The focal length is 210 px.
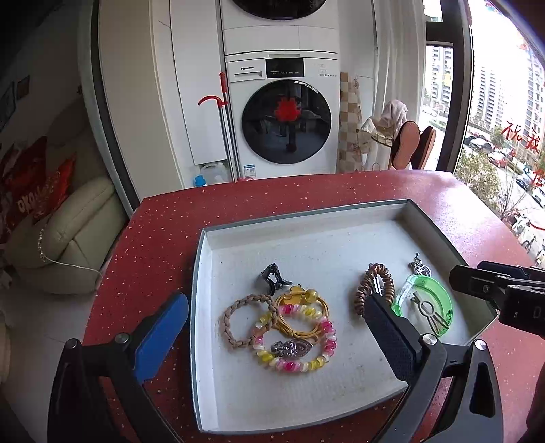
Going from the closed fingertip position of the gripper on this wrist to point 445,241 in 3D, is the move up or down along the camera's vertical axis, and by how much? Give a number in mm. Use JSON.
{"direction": "up", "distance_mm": 24}

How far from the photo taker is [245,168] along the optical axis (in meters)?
1.21

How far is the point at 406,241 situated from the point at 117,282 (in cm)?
40.5

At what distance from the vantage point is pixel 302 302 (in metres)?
0.19

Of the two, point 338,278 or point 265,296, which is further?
point 338,278

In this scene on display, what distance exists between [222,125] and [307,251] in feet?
2.68

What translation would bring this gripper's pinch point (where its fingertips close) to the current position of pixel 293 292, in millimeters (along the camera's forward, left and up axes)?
(66, -18, -22)

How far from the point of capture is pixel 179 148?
2.890ft

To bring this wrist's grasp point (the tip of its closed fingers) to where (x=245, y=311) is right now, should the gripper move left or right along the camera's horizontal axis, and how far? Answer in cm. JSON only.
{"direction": "left", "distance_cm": 2.8}

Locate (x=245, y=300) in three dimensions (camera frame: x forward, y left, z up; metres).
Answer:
(0.199, 0.029, -0.066)

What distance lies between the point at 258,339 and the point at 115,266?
0.25 meters

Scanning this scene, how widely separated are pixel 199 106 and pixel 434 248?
1.17 meters

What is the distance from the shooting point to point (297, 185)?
1.229ft

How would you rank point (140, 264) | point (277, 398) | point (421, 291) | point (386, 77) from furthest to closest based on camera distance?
1. point (386, 77)
2. point (140, 264)
3. point (421, 291)
4. point (277, 398)

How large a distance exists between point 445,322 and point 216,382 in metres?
0.22

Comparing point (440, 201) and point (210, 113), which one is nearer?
point (440, 201)

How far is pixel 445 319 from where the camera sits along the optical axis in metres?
0.15

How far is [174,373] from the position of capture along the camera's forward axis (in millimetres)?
148

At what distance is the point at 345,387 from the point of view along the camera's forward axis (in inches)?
5.20

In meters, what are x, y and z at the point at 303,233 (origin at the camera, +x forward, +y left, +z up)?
(0.267, -0.037, -0.001)

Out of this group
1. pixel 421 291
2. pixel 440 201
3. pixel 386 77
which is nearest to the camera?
pixel 421 291

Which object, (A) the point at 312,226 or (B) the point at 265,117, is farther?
(B) the point at 265,117

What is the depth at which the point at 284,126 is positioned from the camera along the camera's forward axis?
1050 mm

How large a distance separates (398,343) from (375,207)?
229mm

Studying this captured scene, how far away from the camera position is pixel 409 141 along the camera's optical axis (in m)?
0.71

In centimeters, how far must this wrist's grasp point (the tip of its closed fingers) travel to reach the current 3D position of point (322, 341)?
7.9

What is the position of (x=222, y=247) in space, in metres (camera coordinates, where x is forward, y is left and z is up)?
(0.258, 0.066, -0.018)
